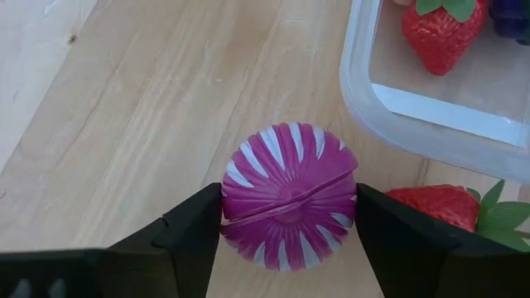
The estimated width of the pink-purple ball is 4.8 cm.
